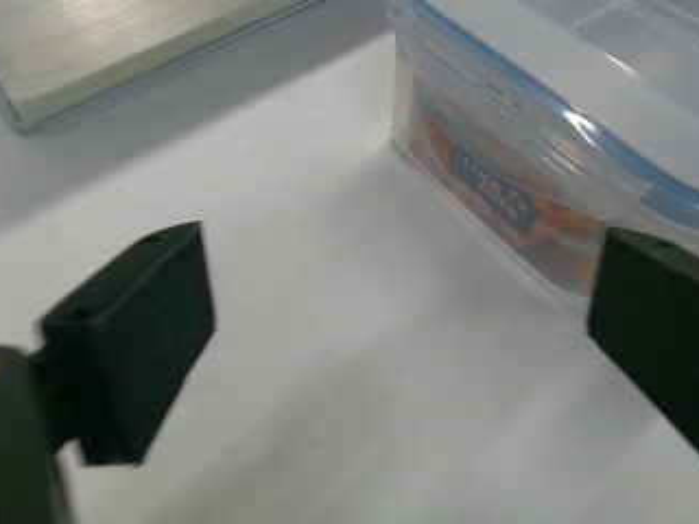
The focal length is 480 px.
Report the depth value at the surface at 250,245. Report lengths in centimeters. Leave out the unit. 17
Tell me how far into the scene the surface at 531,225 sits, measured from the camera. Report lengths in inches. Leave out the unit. 6
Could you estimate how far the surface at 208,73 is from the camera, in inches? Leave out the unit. 9
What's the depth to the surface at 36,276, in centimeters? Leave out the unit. 17
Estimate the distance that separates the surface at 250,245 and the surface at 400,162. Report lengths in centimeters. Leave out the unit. 7
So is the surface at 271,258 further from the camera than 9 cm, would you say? yes
